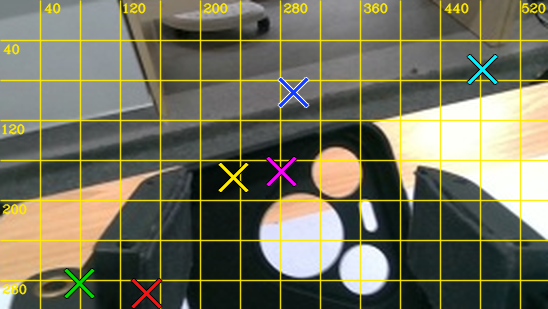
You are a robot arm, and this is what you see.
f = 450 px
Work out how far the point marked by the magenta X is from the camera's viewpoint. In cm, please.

15.3 centimetres.

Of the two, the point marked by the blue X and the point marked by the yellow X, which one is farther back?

The point marked by the blue X.

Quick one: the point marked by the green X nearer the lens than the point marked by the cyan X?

Yes.

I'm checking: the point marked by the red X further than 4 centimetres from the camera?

Yes.

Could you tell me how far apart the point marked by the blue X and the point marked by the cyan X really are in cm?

63.0 centimetres.

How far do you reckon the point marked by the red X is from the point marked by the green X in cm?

1.1 centimetres.

